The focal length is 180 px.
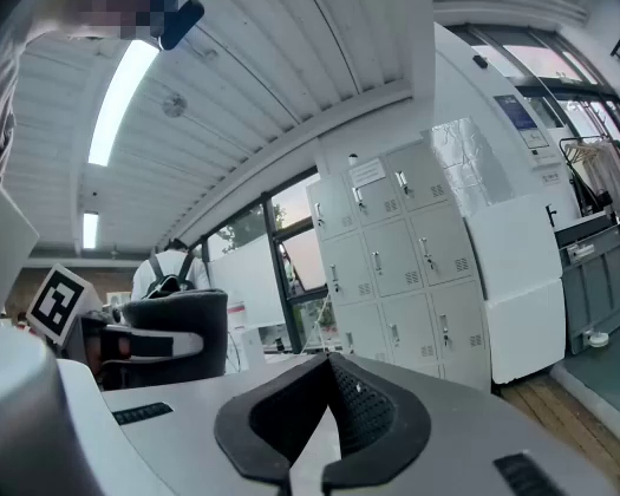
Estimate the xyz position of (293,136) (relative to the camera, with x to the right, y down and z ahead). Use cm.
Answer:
(-20.5, -129.2, 192.2)

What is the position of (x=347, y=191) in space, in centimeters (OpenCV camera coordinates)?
(24.7, -37.7, 115.5)

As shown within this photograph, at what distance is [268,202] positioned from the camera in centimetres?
250.0

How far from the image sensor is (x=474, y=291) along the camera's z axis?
0.716 m

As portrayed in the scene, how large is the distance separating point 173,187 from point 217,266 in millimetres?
1470

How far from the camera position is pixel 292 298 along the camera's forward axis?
6.915 ft

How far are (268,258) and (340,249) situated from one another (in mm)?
1468

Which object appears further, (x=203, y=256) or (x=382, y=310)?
(x=203, y=256)

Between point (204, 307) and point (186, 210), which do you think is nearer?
point (204, 307)

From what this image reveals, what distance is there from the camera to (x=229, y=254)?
283.7 cm

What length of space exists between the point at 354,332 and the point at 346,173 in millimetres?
1060

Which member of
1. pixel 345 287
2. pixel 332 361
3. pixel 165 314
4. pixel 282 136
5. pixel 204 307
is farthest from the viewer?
pixel 282 136

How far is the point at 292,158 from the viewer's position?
2088mm

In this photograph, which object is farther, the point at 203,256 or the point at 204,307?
the point at 203,256

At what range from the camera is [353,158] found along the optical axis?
1185mm

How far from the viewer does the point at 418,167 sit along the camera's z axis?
94.6cm

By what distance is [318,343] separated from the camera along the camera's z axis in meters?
1.894

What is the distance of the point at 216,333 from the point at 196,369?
45mm

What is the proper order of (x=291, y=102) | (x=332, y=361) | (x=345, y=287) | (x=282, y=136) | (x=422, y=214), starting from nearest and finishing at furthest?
(x=332, y=361)
(x=422, y=214)
(x=345, y=287)
(x=291, y=102)
(x=282, y=136)

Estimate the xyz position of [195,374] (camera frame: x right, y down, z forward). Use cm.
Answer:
(-12.4, 12.9, 14.5)

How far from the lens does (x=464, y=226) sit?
0.787 m

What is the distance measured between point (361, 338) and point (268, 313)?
1.605m

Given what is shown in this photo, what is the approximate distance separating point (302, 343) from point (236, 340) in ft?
2.615
